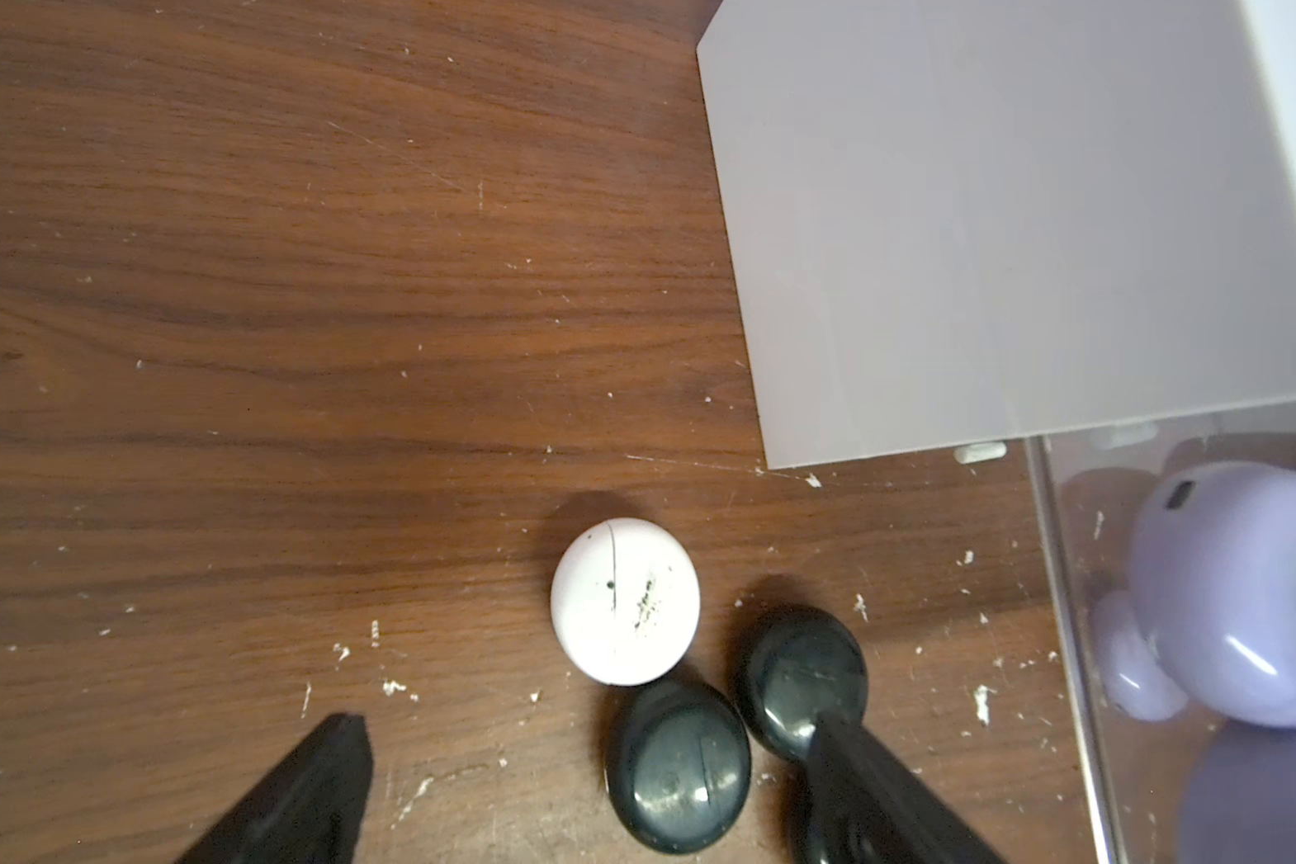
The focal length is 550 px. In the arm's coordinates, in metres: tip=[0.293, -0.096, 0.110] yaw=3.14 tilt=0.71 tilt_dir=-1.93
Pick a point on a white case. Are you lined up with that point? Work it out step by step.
White case: at (623, 600)
Spot straight below the gripper: (501, 620)
Gap right in the picture ≈ 0.034 m
Gap up in the picture ≈ 0.008 m
Picture right, in the arm's axes = (cos(yaw), sin(yaw)) = (cos(3.14), sin(3.14)) = (-1.000, 0.002)
Picture up, in the arm's axes = (-sin(yaw), cos(yaw)) = (-0.002, -1.000)
Move = gap right * picture right + gap up * picture up = 0.034 * (-1.000, 0.002) + 0.008 * (-0.002, -1.000) = (-0.034, -0.008) m
New position = tip + move = (0.293, -0.096) + (-0.034, -0.008) = (0.259, -0.104) m
Distance to move = sqrt((-0.034)^2 + (-0.008)^2) = 0.035 m
Lined up (within 0.02 m)? 0.035 >= 0.02, so no
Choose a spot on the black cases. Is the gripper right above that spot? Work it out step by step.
Black cases: at (681, 767)
Spot straight below the gripper: (501, 620)
Gap right in the picture ≈ 0.052 m
Gap up in the picture ≈ -0.039 m
Picture right, in the arm's axes = (cos(yaw), sin(yaw)) = (cos(3.14), sin(3.14)) = (-1.000, 0.002)
Picture up, in the arm's axes = (-sin(yaw), cos(yaw)) = (-0.002, -1.000)
Move = gap right * picture right + gap up * picture up = 0.052 * (-1.000, 0.002) + (-0.039) * (-0.002, -1.000) = (-0.052, 0.039) m
New position = tip + move = (0.293, -0.096) + (-0.052, 0.039) = (0.241, -0.057) m
Distance to move = sqrt((-0.052)^2 + 0.039^2) = 0.065 m
Lined up (within 0.02 m)? 0.065 >= 0.02, so no
